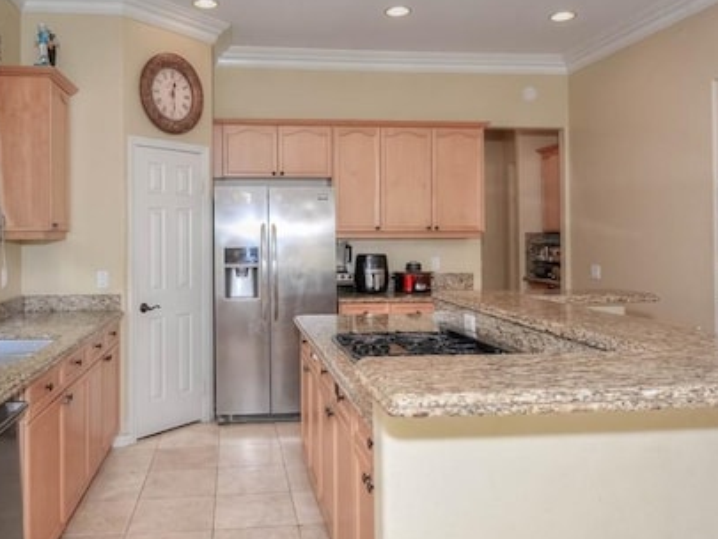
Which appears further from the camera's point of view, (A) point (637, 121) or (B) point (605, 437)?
(A) point (637, 121)

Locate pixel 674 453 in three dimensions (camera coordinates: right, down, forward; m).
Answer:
(0.74, 0.43, 1.44)

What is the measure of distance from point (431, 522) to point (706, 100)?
11.5 ft

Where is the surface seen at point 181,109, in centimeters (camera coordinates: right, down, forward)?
(-126, -114, 378)

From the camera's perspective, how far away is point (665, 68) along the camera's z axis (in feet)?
13.1

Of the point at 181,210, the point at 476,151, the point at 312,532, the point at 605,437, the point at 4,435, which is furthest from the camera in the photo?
the point at 476,151

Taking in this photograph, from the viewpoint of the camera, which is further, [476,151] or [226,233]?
[476,151]

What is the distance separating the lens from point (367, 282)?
15.4 feet

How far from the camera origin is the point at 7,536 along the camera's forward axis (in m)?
1.81

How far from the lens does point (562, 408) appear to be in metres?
1.15

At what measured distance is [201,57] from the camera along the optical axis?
3.95 meters

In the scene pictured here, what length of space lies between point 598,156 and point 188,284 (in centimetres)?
346

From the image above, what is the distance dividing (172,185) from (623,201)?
341 cm

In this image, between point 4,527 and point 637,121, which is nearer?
point 4,527

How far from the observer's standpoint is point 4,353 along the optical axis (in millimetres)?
2518

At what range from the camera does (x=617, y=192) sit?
15.0 feet

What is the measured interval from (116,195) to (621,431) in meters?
3.06

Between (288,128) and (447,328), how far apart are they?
7.82 feet

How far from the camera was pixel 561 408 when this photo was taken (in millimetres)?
1154

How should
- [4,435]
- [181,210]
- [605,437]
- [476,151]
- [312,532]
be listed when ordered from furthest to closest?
1. [476,151]
2. [181,210]
3. [312,532]
4. [4,435]
5. [605,437]

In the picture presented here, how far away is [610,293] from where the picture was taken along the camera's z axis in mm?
3128

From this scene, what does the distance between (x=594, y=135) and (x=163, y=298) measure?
371 centimetres

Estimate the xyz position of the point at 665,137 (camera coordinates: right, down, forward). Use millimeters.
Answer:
(2099, -926, 4032)
